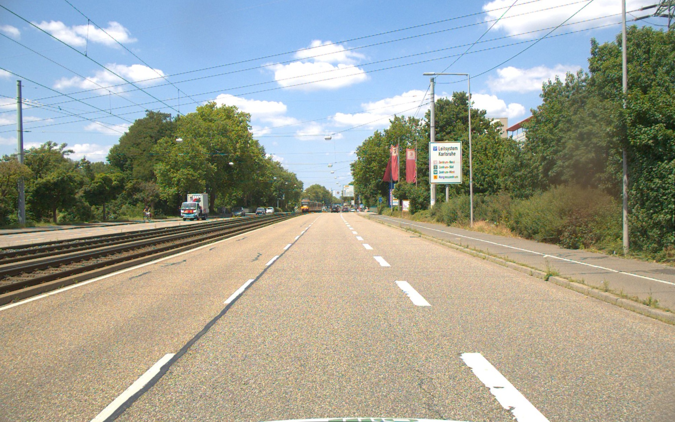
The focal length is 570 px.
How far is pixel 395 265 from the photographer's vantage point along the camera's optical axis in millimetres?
14260

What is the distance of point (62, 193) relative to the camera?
175ft

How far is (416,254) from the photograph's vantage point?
1753cm

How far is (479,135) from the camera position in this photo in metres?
59.1

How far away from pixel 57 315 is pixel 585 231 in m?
15.5

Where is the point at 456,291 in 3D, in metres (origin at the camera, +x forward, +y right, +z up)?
(10.08, 2.02, -1.42)

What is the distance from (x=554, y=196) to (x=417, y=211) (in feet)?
102

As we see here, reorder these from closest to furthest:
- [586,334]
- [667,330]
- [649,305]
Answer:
[586,334]
[667,330]
[649,305]

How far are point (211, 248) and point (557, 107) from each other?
79.9 feet

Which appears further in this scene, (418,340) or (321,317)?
(321,317)

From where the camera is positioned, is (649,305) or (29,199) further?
(29,199)

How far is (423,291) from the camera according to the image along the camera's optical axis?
10.1 metres

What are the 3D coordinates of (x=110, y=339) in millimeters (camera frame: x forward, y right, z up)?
(6345, -2601, -1401)

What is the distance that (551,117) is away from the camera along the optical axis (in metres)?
34.8

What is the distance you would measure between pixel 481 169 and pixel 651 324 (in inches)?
1737

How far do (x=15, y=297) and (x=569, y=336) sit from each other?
8119mm

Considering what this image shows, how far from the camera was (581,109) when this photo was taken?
36734 mm

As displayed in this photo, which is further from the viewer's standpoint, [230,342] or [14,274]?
[14,274]

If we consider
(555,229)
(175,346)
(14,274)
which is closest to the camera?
(175,346)

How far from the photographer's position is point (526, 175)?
40.8m

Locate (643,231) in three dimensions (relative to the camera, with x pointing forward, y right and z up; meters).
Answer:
(14.79, 7.84, -0.58)

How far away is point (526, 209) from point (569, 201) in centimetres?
355

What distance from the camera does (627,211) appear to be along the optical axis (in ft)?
50.6
